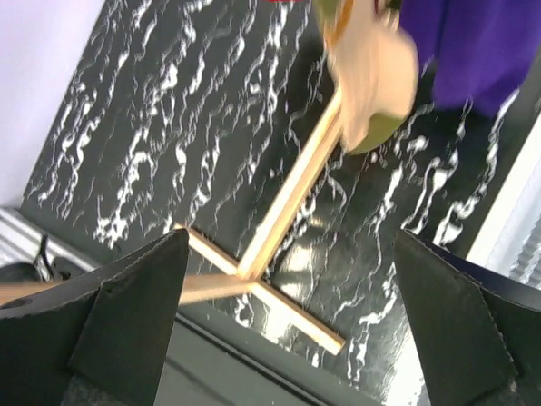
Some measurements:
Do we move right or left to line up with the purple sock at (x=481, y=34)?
right

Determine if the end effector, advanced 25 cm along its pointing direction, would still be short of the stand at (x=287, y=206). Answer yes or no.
No.

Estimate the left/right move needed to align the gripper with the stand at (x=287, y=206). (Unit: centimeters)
0.6 to the left

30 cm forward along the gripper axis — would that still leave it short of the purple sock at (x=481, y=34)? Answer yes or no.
No.

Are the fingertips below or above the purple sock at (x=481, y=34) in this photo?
Below.

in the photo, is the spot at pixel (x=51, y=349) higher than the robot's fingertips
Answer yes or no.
No.

